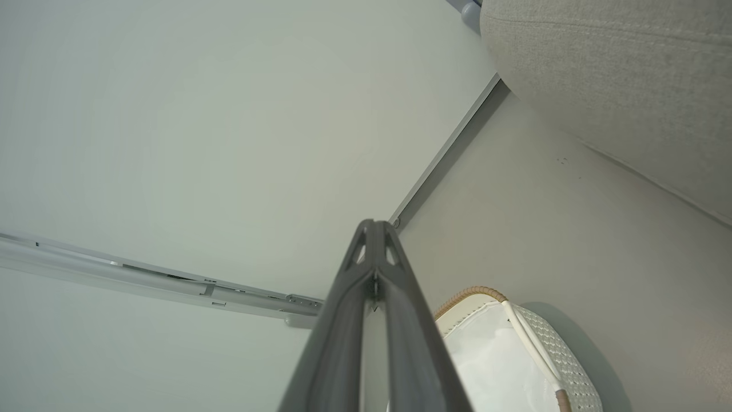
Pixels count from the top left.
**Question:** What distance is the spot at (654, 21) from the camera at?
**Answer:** 16.0 cm

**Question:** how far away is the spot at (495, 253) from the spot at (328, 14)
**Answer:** 59.0 cm

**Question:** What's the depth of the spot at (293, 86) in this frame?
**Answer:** 60.5 cm

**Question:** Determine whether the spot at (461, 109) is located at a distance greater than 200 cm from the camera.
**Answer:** No

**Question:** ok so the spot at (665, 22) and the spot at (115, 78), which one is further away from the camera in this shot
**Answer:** The spot at (115, 78)

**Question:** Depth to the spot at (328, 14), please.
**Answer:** 54.1 cm

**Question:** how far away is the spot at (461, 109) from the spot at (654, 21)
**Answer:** 55.1 cm

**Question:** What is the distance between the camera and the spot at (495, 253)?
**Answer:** 58.6 cm

